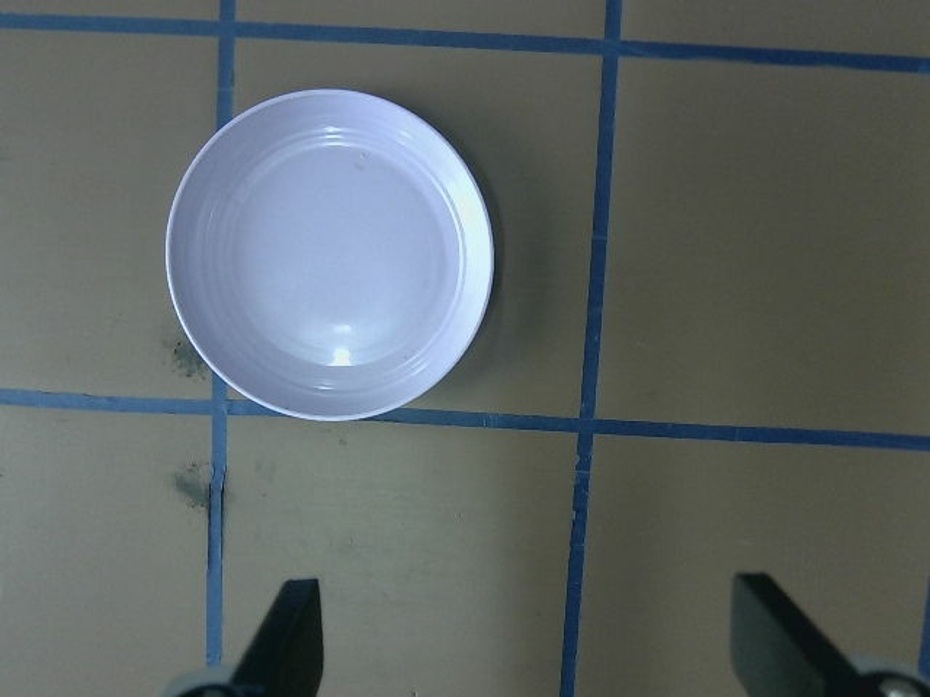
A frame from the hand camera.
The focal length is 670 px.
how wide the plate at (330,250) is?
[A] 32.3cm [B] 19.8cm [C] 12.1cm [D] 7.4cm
[B]
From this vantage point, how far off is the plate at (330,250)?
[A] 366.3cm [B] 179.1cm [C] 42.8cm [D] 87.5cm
[C]
